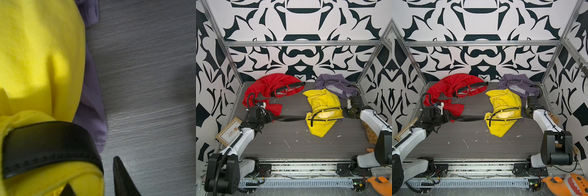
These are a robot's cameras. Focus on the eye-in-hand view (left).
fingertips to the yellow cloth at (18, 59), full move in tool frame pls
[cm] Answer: left 7.1 centimetres / up 7.4 centimetres / forward 3.3 centimetres
